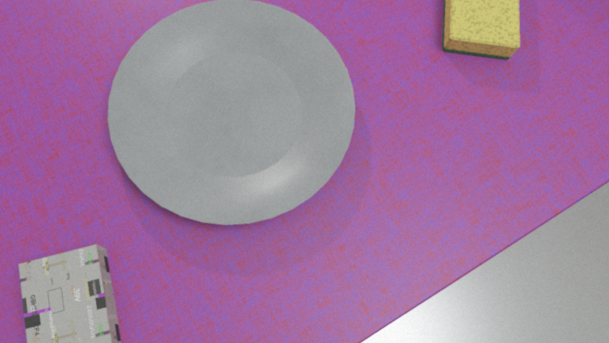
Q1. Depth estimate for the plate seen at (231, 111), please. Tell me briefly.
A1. The plate seen at (231, 111) sits about 50.1 cm away.

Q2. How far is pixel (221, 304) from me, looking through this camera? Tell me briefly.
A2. 44.9 cm, roughly.

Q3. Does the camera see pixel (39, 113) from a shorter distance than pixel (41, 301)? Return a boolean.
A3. false

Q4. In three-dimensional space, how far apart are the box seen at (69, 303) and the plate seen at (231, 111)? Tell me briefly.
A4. Approximately 22.9 cm.

